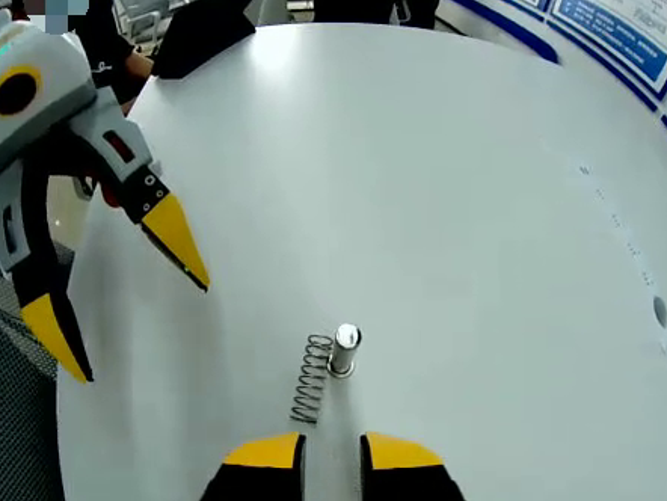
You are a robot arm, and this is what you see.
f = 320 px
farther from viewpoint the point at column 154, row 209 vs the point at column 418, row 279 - the point at column 418, row 279
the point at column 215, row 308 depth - 19.7 cm
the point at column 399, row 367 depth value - 18.1 cm
